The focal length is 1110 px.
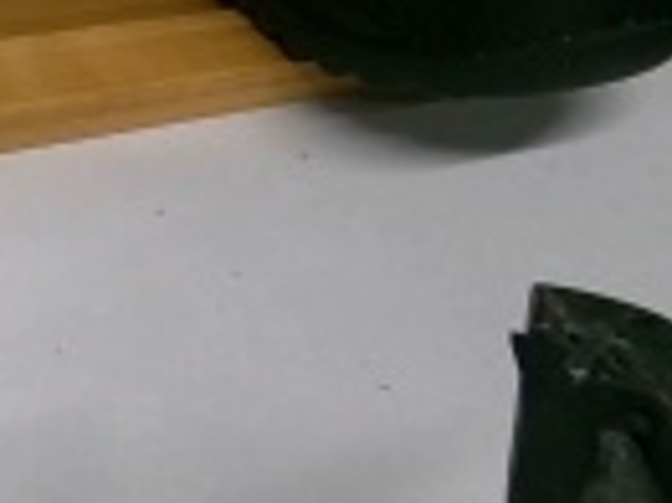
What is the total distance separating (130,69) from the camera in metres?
0.204

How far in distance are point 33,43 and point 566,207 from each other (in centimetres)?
10.5

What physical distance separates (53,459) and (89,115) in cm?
7.3

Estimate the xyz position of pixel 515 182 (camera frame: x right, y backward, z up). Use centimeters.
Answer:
(3.3, -22.3, 1.3)

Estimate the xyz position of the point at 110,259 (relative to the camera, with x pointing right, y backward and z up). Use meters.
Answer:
(-0.037, -0.179, -0.001)

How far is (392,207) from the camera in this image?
0.682 feet

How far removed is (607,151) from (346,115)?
0.054 metres

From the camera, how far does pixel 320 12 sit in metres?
0.209

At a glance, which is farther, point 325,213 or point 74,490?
point 325,213

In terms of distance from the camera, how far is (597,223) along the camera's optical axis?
220 millimetres

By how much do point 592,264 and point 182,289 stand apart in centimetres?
7.7

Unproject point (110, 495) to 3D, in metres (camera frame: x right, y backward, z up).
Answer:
(-0.031, -0.146, -0.033)

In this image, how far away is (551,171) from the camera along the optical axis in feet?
0.750

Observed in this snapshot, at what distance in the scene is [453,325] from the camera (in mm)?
189

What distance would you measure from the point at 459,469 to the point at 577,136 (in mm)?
96

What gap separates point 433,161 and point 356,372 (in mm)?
60

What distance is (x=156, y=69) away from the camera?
20.6 cm

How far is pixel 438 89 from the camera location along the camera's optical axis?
8.21 inches

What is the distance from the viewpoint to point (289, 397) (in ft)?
0.550
